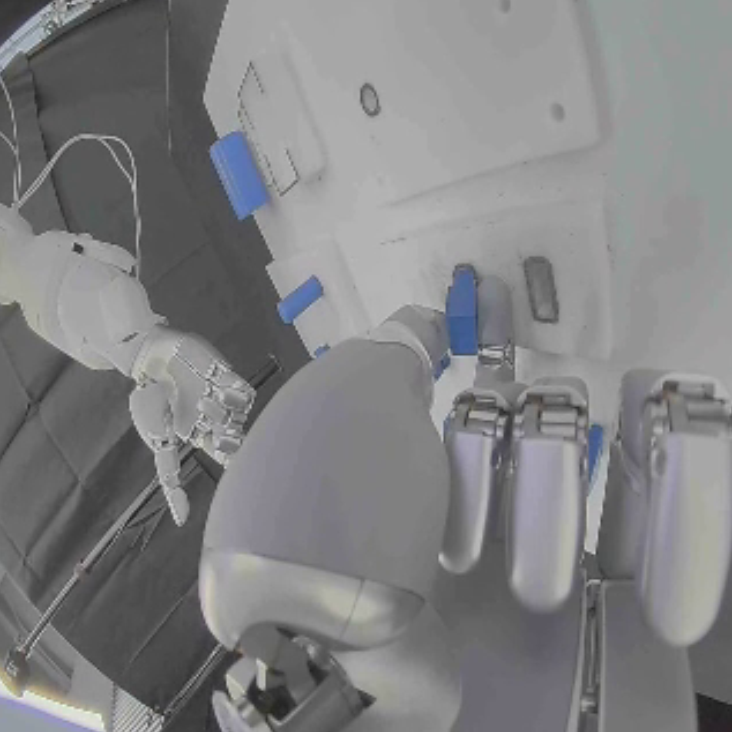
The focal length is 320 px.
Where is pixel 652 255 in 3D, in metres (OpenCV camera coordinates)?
(0.090, -0.028, 0.070)

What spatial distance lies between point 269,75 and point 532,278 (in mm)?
165

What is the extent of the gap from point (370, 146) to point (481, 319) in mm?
81

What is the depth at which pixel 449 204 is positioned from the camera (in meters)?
0.13

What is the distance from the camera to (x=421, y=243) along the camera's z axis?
14.1cm

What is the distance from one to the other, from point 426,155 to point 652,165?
8.2 cm

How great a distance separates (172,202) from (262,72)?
925 millimetres

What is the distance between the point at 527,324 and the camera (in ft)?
0.39

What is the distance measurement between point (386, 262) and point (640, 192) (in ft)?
0.41

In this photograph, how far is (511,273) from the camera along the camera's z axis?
0.11m

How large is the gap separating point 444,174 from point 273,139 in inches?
4.53

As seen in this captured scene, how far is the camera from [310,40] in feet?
0.42

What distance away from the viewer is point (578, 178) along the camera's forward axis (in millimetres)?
79

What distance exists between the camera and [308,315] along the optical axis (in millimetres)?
302

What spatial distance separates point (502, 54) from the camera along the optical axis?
0.07 m

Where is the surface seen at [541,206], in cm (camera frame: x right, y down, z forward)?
(6.0, -4.5, 9.2)

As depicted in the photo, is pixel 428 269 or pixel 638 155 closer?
pixel 638 155

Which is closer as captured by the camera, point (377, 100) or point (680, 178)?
point (680, 178)

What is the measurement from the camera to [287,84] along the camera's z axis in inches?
6.00

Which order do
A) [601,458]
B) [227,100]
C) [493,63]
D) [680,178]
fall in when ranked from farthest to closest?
[227,100], [601,458], [493,63], [680,178]

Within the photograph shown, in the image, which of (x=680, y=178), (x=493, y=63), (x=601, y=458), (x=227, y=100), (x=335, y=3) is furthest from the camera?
(x=227, y=100)

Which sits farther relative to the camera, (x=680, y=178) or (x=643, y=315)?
(x=643, y=315)

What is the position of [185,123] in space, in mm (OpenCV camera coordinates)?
(-276, -278, 380)
